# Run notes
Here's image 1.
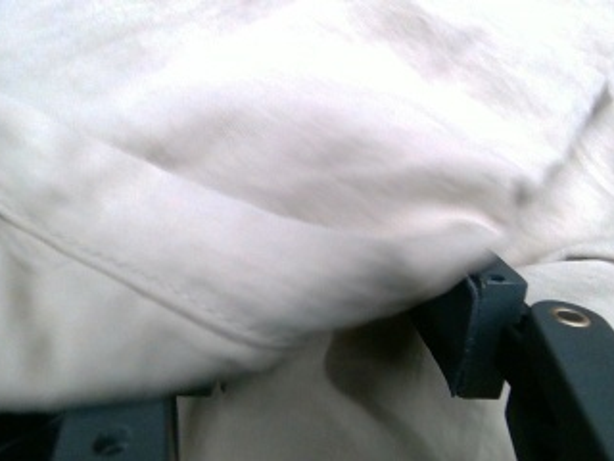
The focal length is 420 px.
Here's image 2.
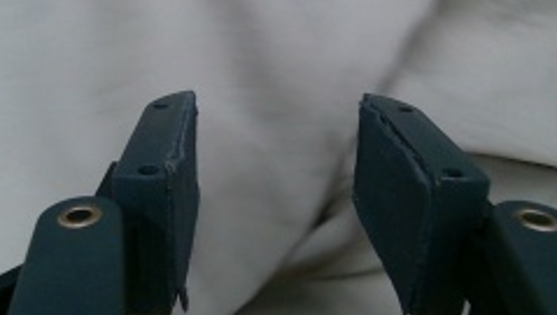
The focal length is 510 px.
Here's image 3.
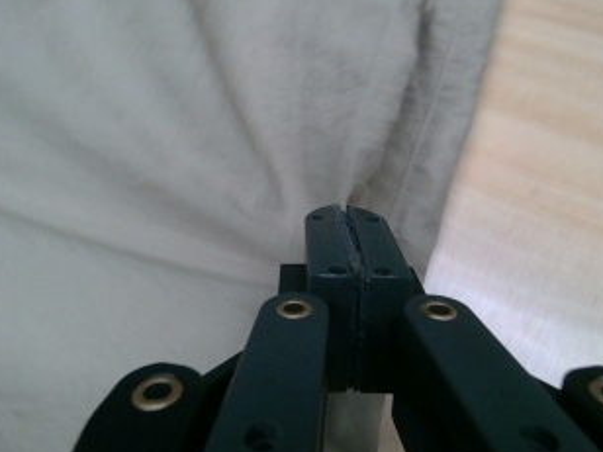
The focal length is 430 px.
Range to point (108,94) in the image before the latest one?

167 mm

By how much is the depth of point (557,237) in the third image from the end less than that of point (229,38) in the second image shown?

26 mm

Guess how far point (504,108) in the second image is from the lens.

155 mm

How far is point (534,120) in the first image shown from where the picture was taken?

179 mm

